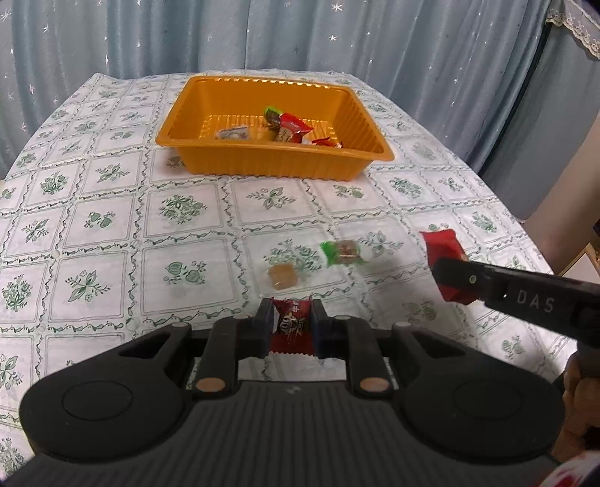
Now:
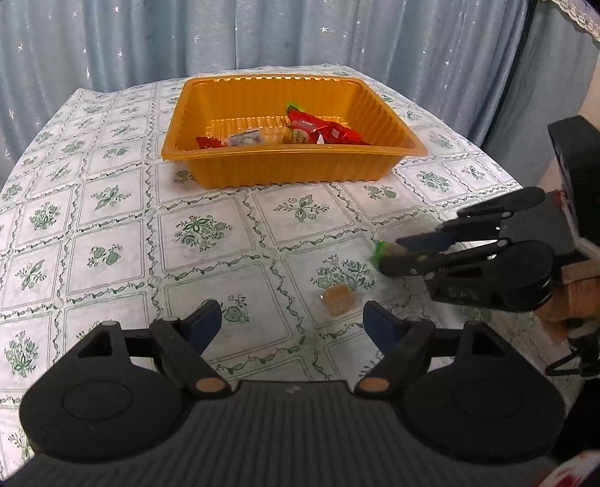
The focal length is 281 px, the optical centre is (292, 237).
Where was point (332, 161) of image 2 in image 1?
[305, 160]
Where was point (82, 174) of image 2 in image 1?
[90, 151]
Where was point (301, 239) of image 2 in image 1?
[264, 223]
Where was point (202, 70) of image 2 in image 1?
[212, 67]
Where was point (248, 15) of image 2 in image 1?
[261, 19]
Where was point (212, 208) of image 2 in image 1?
[194, 190]
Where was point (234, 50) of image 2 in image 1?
[245, 51]
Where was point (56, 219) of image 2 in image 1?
[63, 187]
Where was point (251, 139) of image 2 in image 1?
[238, 135]
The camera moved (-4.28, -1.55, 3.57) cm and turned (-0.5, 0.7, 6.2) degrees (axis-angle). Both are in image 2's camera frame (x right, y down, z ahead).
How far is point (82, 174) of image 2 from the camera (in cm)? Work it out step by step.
In image 1: (90, 151)
Lens distortion: too large to triangulate
Depth by eye ≈ 29.0 cm
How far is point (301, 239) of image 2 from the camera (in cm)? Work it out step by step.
In image 1: (264, 223)
Lens distortion: small
With the camera's turn undone = (264, 223) rotated by (0.5, -0.7, -6.2) degrees = (259, 224)
Parallax in x = 259 - 301 = -42 px
Pixels from centre = 259 - 292 = -33 px
Depth = (focal length × move right - pixels from centre × move ahead) / parallax = (281 × (-4.28) - (-33) × 3.57) / (-42) = (-1202.68 - (-117.81)) / (-42) = -1084.87 / (-42) = 25.8 cm
